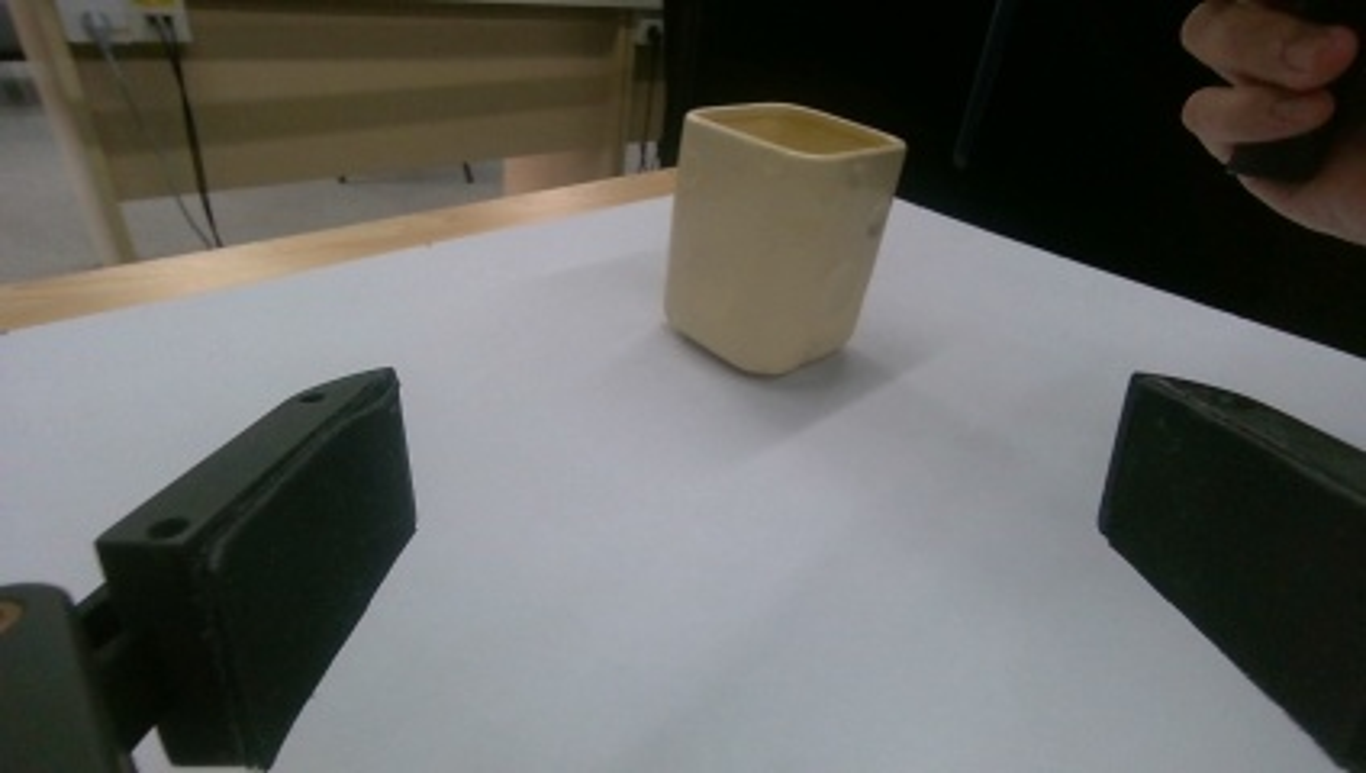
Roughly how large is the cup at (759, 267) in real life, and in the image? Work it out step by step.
Actual span ≈ 13.9 cm
Opposite edges: (734, 364), (803, 106)
Span in the image = √((803 − 734)² + (364 − 106)²) = 267 px
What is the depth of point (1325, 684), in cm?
6.8
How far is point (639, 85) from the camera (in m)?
1.855
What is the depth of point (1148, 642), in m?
0.235
